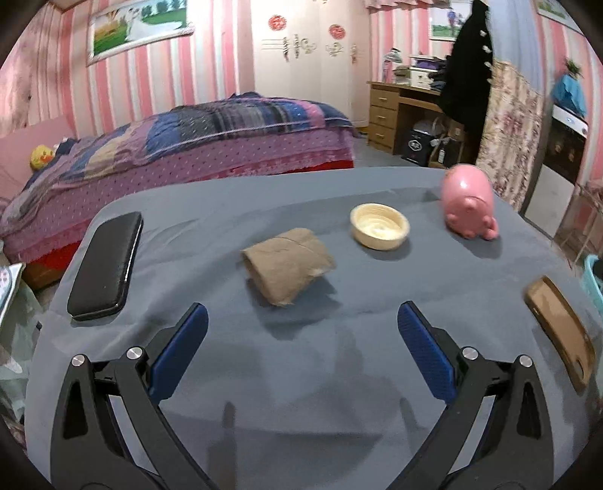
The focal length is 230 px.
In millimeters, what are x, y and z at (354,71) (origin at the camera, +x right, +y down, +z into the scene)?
(666, -2116, 2305)

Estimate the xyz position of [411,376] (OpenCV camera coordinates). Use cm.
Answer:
(7.3, 9.0, 12.2)

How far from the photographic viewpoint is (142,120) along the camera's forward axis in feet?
5.459

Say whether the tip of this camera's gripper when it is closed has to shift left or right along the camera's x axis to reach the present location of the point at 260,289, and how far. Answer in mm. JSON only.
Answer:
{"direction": "left", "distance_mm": 30}

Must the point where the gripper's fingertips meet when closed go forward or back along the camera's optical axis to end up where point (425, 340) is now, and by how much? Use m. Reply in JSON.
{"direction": "back", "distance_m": 0.054}

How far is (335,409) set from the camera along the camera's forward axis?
111 millimetres

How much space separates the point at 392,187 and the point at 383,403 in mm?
275

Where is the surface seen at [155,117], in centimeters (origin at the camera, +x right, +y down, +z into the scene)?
(-122.8, -103.2, 147.9)

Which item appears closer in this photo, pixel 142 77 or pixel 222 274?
pixel 222 274

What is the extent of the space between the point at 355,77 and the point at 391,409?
3.177 m

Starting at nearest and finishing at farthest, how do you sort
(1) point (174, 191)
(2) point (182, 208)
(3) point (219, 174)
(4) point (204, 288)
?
1. (4) point (204, 288)
2. (2) point (182, 208)
3. (1) point (174, 191)
4. (3) point (219, 174)

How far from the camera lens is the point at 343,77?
230.7cm

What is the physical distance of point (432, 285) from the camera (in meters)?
0.182

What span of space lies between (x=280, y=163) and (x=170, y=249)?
3.041 ft

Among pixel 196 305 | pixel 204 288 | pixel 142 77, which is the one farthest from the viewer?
pixel 142 77

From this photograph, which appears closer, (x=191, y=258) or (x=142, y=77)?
(x=191, y=258)

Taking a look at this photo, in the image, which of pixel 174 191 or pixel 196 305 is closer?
pixel 196 305

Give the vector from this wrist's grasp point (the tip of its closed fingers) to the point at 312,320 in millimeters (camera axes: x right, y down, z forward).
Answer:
(8, 24, 32)

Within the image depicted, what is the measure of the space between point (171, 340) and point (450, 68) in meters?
2.005

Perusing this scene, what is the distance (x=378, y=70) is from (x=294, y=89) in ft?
3.921

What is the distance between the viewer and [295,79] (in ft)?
6.872

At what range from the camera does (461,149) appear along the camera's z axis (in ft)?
4.655

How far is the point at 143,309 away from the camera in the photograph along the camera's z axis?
0.160 m

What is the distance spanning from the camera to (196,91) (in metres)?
2.158

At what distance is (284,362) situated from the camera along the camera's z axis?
13.7cm

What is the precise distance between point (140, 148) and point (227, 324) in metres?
0.951

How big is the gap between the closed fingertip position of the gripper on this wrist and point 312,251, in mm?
51
